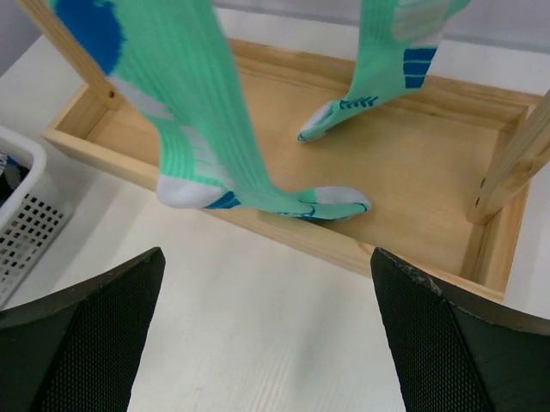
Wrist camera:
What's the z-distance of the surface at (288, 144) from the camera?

17.0 in.

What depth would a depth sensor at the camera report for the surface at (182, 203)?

10.0 in.

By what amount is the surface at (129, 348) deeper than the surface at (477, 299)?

0.8 in.

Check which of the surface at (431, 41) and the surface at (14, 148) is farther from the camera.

The surface at (14, 148).

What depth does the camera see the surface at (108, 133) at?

19.6 in.

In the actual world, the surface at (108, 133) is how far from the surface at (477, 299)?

20.7 in.

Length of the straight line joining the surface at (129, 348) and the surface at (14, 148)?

15.5 in.

